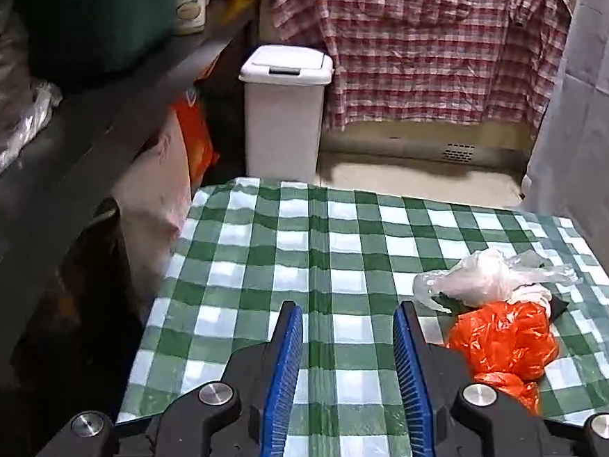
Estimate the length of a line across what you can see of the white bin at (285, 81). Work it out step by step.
True size ≈ 16.9 cm
Edges: (245, 108), (322, 117)
Size in the image = √((322 − 245)² + (117 − 108)²) = 78 px
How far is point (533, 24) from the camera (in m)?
1.02
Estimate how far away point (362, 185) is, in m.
1.19
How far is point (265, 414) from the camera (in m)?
0.07
